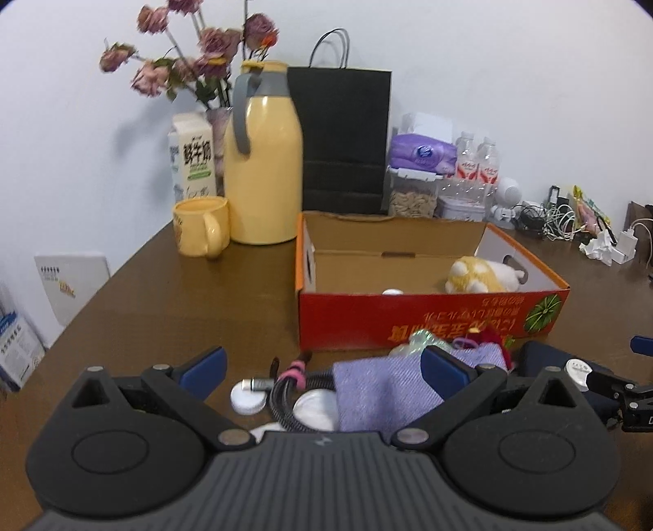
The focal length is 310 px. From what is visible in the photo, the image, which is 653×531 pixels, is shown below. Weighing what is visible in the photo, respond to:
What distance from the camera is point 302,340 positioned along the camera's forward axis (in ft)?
0.930

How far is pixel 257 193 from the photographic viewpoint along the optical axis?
468 millimetres

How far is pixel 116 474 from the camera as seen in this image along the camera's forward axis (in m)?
0.039

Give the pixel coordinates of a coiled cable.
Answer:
[286,388]

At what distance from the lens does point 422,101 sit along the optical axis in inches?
24.31

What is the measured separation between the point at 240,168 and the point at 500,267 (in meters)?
0.412

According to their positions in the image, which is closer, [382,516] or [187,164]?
[382,516]

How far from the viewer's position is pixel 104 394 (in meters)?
0.069

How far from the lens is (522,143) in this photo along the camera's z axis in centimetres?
65.1

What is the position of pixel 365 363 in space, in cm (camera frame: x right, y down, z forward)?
(2.7, 6.0, 19.6)

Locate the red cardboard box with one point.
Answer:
[429, 323]

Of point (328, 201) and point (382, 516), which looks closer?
point (382, 516)

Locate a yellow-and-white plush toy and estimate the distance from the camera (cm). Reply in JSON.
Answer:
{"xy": [478, 278], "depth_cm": 33.7}

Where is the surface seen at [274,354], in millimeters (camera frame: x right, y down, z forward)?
(-49, 80, 288)

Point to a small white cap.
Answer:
(393, 292)

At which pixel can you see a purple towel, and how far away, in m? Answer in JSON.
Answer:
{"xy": [384, 392], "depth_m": 0.186}

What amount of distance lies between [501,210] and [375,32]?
1.797 ft

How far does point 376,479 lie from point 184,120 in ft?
2.025

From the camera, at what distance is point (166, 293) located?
37.1cm

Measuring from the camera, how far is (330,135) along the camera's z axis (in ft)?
1.852

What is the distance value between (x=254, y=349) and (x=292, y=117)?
0.368m

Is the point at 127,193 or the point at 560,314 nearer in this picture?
the point at 560,314
